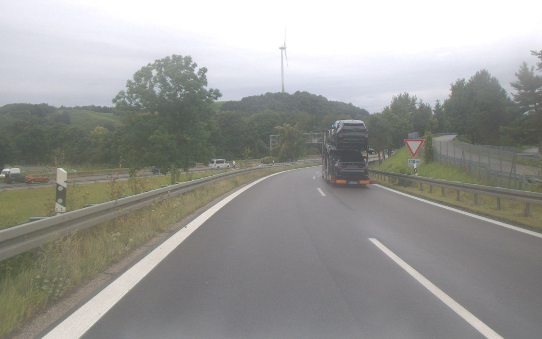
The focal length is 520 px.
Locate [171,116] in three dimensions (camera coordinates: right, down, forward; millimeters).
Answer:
(-10215, -5228, 52917)

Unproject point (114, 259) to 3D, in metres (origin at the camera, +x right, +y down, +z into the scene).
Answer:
(-2.27, 1.24, 7.53)

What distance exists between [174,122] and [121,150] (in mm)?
6020

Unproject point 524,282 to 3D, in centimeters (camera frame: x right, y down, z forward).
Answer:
(330, 141, 678)

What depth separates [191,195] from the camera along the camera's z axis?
17007 millimetres

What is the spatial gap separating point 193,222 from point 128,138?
1601 inches

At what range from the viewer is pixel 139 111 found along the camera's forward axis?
2126 inches

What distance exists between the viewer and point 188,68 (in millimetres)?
53142

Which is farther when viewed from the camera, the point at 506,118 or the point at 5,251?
the point at 506,118

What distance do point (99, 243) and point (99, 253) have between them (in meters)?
0.87

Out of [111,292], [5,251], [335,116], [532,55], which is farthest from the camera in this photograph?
[532,55]

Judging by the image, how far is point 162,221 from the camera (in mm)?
11030

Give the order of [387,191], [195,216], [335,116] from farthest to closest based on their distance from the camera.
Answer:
1. [335,116]
2. [387,191]
3. [195,216]

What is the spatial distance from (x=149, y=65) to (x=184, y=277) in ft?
161

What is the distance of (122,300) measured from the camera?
559 centimetres

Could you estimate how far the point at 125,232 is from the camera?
9109 millimetres

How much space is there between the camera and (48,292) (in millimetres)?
5460

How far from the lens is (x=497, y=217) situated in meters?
15.1

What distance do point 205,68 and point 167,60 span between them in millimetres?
3835

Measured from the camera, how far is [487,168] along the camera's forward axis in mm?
27433

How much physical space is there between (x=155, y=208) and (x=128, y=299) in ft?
22.2

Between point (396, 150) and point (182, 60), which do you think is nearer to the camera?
point (396, 150)

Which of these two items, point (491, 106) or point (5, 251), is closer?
point (5, 251)
